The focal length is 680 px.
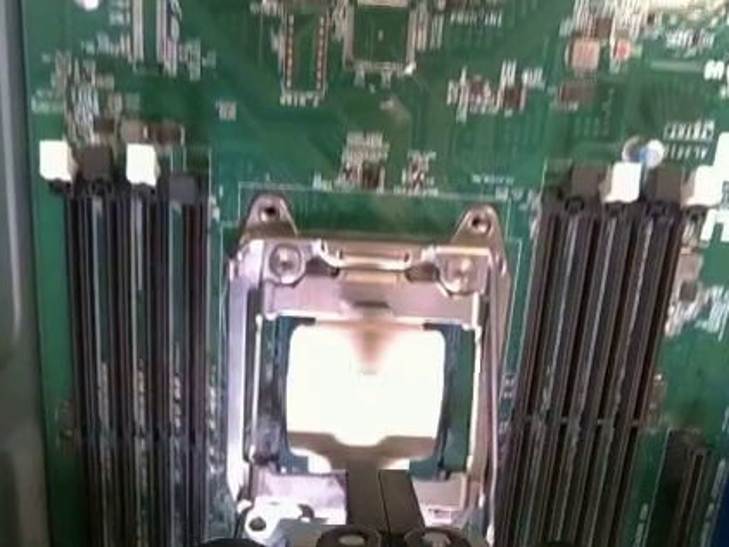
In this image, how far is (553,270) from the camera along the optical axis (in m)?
0.18

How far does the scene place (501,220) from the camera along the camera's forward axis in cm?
18.3

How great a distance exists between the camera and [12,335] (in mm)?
172

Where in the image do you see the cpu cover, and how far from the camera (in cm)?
[363,270], 17.9 cm

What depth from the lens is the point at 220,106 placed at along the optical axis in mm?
172

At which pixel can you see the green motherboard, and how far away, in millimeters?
(339, 83), 172 millimeters

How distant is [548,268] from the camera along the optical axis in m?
0.18

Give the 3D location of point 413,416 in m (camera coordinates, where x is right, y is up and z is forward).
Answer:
(0.013, -0.040, 0.187)

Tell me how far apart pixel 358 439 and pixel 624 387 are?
77mm

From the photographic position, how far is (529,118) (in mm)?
178

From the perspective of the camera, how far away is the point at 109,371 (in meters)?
0.18

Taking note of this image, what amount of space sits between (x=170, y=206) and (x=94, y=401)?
0.06m

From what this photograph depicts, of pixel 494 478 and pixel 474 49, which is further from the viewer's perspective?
pixel 494 478

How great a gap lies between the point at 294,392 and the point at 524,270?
0.231 feet

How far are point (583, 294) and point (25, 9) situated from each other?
0.16 metres

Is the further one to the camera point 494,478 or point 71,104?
point 494,478

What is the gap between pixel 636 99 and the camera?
178mm

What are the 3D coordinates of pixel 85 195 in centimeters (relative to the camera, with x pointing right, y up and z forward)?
(-6.8, 1.9, 16.3)

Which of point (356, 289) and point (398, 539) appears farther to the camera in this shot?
point (356, 289)
